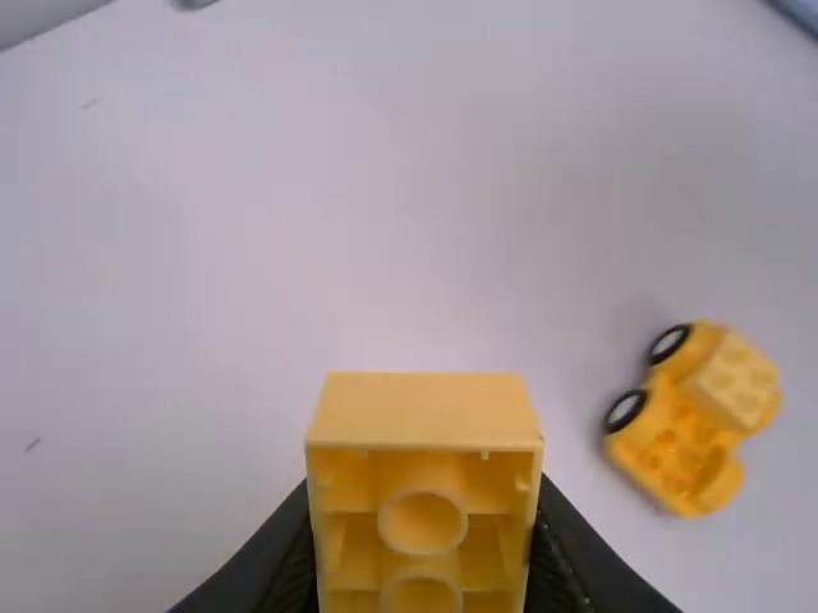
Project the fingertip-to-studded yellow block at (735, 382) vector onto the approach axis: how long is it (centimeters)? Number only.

12.5

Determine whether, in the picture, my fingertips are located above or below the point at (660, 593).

Above.

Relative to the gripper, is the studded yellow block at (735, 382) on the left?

No.

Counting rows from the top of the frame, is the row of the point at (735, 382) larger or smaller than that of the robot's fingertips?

Smaller.

